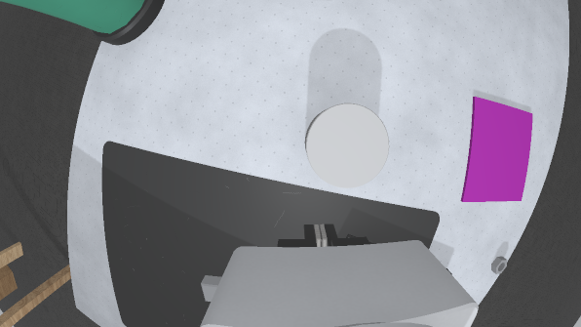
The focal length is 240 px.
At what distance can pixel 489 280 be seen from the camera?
0.684ft

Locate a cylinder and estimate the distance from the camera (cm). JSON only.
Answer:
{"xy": [347, 145], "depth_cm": 15.8}

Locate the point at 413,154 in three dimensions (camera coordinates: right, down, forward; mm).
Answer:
(104, -7, 188)

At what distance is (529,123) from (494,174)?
8.1 centimetres

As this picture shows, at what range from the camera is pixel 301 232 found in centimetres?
20.1

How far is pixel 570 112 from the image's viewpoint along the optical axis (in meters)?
0.746

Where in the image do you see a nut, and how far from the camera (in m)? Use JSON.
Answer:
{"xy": [501, 265], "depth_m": 0.199}

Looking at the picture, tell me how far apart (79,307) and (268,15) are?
487 mm

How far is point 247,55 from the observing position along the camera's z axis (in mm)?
179

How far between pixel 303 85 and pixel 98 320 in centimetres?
44.0

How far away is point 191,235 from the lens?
0.206 metres

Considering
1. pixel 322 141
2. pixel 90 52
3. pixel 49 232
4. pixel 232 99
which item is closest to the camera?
pixel 322 141

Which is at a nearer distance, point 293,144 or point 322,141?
point 322,141

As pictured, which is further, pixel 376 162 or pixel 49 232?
pixel 49 232

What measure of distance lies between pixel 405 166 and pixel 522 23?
0.243 metres

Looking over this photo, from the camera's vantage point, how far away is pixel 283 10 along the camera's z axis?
0.565 ft

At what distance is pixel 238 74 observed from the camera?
0.182m

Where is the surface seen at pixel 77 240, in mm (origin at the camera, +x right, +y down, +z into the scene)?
(-272, 98, 217)

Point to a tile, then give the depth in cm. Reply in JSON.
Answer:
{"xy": [497, 152], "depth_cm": 18.1}

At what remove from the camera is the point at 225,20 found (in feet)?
0.573
